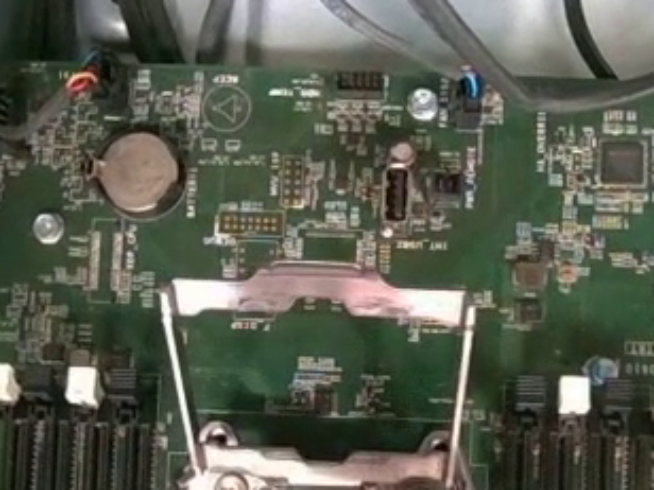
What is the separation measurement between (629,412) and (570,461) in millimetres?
19

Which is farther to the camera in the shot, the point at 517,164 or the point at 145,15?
the point at 145,15

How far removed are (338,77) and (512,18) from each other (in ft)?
0.177

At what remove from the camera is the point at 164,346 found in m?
0.219

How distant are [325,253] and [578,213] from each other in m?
0.065

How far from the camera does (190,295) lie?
0.216 metres

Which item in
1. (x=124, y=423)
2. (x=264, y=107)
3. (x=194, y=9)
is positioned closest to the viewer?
(x=124, y=423)

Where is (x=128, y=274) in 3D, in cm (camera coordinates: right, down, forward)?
(-5.0, 0.8, 21.8)

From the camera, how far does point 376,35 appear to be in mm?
177

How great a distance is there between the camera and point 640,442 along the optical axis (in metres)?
0.194

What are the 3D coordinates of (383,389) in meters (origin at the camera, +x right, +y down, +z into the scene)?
(0.014, 0.036, 0.209)

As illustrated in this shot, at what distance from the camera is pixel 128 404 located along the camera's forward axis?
0.200m

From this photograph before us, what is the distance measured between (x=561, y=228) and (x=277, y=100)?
0.080 meters

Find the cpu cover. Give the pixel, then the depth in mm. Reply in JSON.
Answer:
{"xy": [317, 283], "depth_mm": 212}

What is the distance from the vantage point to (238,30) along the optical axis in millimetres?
244

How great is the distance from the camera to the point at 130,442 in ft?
0.678

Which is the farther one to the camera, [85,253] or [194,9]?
[194,9]

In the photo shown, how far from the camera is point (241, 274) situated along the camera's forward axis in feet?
0.714
